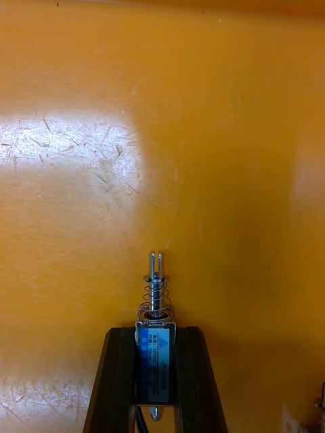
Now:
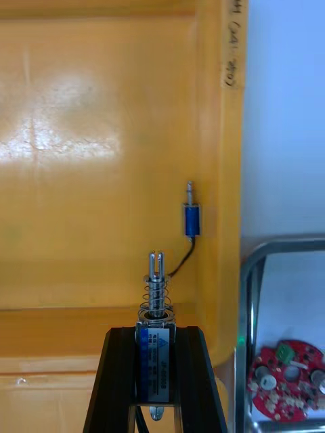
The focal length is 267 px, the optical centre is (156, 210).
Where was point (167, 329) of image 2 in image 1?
moved
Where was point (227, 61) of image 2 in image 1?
out of view
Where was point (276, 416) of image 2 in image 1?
out of view
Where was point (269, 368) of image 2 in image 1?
out of view
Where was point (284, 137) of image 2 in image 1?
out of view
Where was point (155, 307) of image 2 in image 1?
moved
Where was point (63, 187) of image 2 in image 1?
[26, 364]
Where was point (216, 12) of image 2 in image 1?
out of view
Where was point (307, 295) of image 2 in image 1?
out of view
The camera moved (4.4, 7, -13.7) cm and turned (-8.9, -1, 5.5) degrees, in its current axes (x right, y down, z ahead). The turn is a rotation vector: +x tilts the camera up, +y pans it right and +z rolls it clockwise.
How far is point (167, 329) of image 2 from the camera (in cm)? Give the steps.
Match in image 1: it moved, so can't triangulate
Estimated depth: about 9.4 cm
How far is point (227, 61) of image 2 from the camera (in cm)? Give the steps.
Match in image 1: out of view, so can't triangulate
Estimated depth: about 17.0 cm
